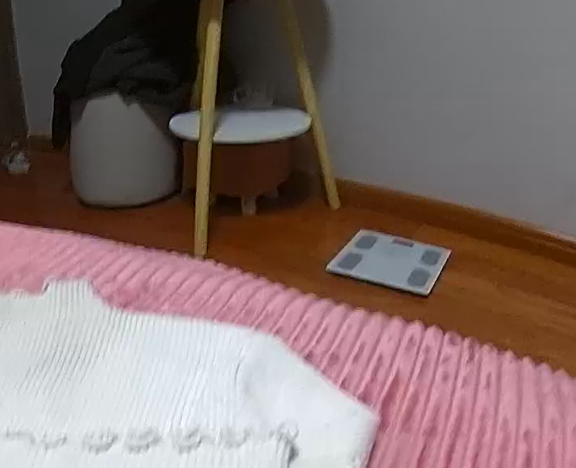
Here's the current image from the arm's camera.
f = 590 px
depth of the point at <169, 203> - 188.0 centimetres.
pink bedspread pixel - <545, 454>
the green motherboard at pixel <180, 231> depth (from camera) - Green motherboard not found.
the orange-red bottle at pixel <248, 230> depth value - Not in frame.
